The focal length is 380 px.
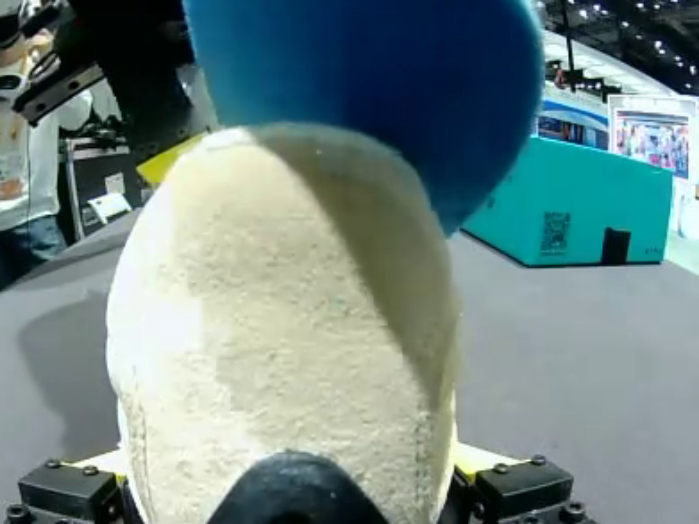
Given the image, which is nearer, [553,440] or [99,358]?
[553,440]

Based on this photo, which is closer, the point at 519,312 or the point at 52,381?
the point at 52,381

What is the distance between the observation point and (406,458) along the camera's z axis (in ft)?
0.178

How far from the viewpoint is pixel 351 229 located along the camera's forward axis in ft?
0.180

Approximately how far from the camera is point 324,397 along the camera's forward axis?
5.2 cm

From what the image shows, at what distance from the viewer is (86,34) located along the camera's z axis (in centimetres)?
8.8

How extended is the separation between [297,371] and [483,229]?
0.467 meters

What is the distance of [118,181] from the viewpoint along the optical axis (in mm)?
2028

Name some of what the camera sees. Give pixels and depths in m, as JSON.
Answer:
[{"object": "shoe", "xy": [288, 346], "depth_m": 0.052}]

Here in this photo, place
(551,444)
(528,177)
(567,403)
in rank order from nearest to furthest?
(551,444)
(567,403)
(528,177)

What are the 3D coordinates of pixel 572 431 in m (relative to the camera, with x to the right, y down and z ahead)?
(0.113, 0.077, 0.149)

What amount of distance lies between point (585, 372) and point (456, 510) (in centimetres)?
17.0

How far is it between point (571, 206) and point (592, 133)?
7.172 meters

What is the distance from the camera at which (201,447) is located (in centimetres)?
5.0

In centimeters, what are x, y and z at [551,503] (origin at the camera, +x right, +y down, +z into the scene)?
(4.8, 5.1, 6.4)

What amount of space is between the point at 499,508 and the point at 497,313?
230 mm

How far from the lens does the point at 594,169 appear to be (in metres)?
0.364

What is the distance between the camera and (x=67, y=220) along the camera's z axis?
1671mm
